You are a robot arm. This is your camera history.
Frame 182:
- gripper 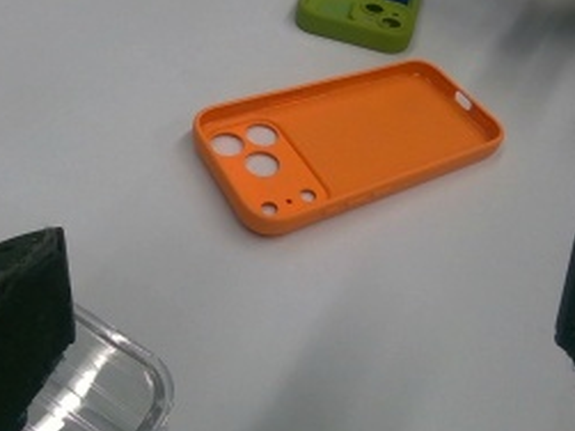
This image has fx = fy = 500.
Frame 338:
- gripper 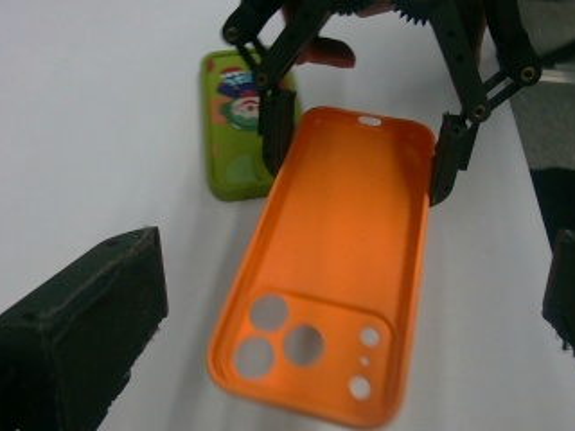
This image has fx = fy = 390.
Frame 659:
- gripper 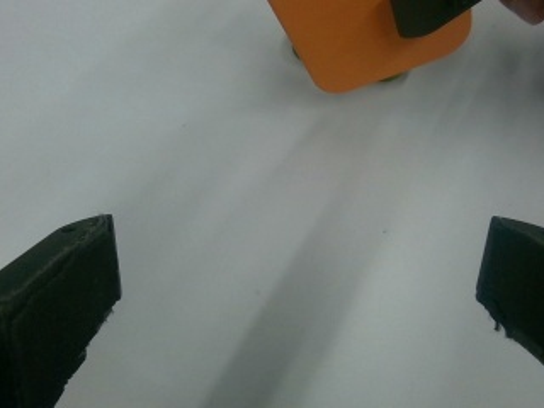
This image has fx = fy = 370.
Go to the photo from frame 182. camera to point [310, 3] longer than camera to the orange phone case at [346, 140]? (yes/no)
Yes.

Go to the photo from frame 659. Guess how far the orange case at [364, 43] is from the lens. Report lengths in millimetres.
Approx. 163 mm.

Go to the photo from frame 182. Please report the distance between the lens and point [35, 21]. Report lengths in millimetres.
Approx. 286 mm.

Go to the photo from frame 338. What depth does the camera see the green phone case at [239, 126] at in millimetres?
Approx. 299 mm.

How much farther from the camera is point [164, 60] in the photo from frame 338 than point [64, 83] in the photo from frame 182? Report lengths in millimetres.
102 mm.

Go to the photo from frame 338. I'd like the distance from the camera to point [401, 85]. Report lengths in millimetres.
Approx. 332 mm.

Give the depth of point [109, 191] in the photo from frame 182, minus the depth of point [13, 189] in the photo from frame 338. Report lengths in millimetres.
-75 mm.

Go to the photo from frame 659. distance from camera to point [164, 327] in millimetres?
Approx. 165 mm.

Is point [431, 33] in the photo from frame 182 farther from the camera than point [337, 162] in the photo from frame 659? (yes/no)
Yes.

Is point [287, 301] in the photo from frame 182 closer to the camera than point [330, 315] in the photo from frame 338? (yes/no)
No.

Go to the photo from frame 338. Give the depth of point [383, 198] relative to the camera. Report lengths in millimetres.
Approx. 184 mm.

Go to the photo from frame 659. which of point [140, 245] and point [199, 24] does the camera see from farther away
Point [199, 24].

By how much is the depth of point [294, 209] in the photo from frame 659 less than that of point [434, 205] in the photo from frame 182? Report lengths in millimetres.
43 mm.

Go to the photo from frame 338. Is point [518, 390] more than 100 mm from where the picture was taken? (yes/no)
Yes.

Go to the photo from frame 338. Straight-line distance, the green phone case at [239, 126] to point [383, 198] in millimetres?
Approx. 153 mm.

